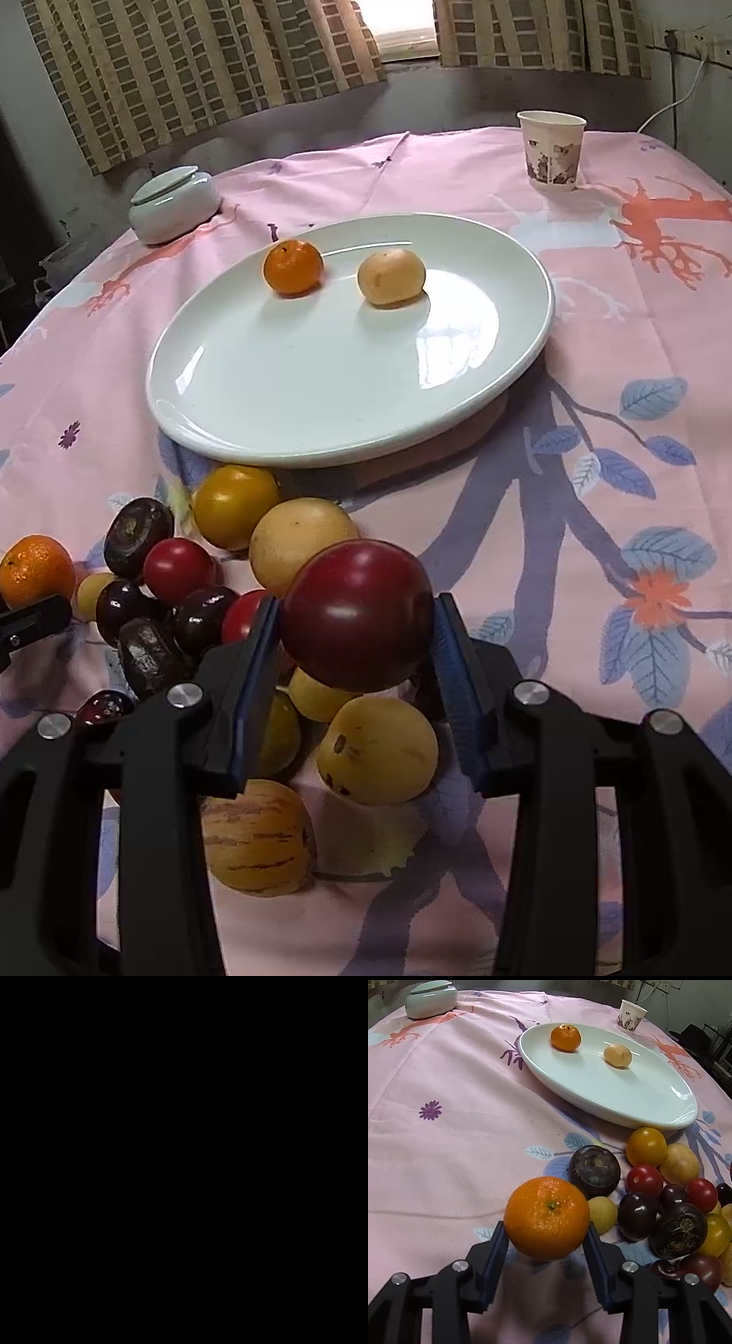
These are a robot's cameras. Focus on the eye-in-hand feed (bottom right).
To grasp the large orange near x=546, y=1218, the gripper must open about 43 mm.
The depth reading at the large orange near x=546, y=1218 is 96 mm.
